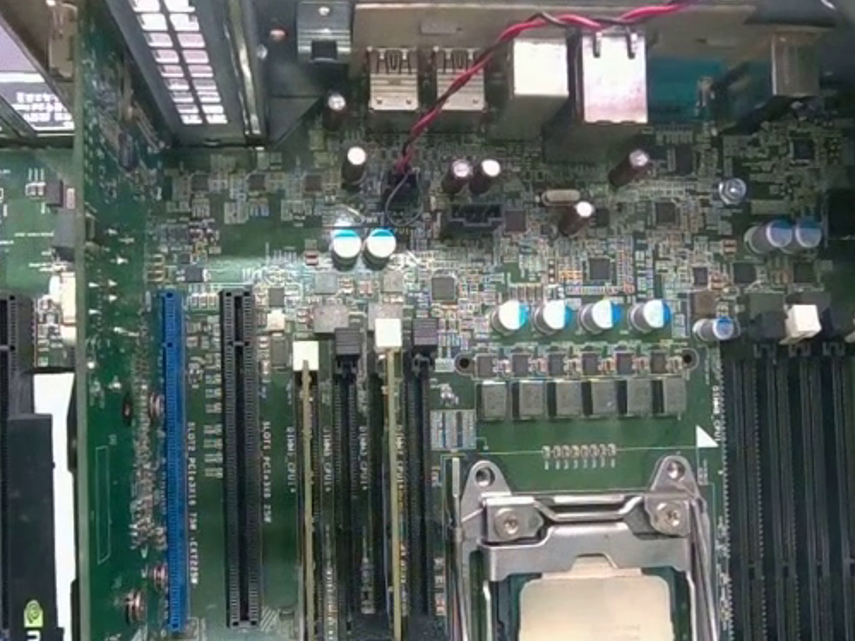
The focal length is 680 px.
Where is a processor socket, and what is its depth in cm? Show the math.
Position in the image: (597, 623)
Edges: (455, 602), (717, 597)
Span in pixels = √((717 − 455)² + (602 − 597)²) = 262 px
Physical span ≈ 7.4 cm
Distance from the camera = focal length × physical span ÷ span in pixels = 680 × 7.4 ÷ 262 = 19.2 cm
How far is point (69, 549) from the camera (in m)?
0.12
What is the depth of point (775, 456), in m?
0.20
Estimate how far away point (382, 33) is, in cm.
16.8
